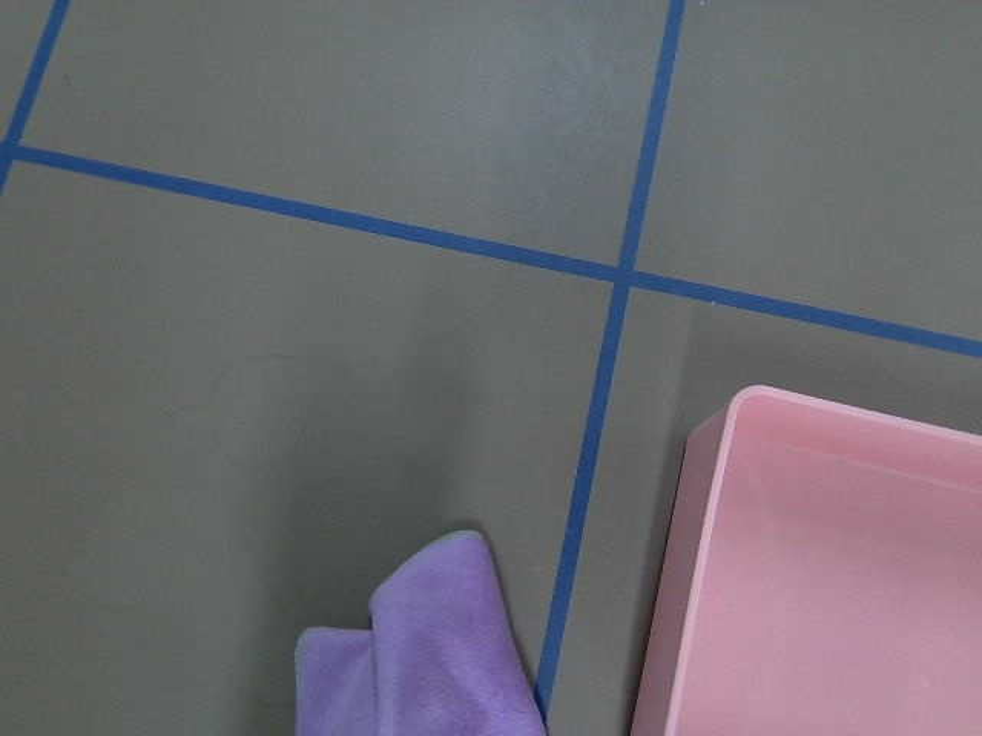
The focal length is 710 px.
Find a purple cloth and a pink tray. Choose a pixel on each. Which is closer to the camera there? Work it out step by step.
Purple cloth: at (434, 670), depth: about 34.4 cm
Pink tray: at (820, 604), depth: about 40.1 cm
Comparison: 34.4 < 40.1
Closer to the camera: purple cloth
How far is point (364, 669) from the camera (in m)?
0.365
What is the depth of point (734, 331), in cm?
43.0
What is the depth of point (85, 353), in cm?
43.1
